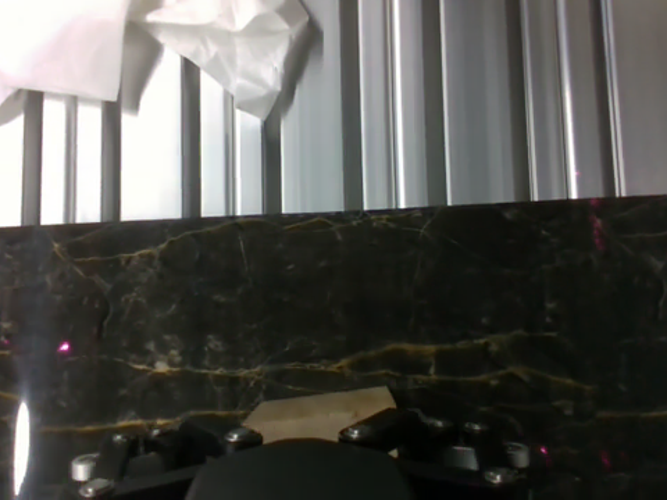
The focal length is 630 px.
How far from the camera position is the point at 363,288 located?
29.7 cm

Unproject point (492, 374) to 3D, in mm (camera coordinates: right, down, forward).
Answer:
(73, 57, 292)

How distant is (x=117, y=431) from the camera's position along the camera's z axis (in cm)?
29.4

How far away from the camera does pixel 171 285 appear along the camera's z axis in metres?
0.300

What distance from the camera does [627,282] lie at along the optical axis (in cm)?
29.4

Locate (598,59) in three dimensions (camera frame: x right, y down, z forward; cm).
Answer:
(12.7, -9.1, 30.6)

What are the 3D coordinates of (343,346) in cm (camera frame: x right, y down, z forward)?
(0.5, 4.5, 29.5)

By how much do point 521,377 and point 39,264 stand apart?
23.5cm

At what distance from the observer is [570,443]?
0.946 ft

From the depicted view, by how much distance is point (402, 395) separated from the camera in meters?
0.292

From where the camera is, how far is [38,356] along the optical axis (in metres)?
0.298

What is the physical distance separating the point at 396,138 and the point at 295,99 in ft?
0.175

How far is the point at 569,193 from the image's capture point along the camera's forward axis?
0.982 ft

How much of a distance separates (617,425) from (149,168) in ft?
0.818

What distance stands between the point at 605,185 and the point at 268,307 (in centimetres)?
16.8

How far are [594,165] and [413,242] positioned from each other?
92 mm

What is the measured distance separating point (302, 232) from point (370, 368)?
0.072 metres

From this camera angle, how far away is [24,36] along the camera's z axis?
0.306 metres
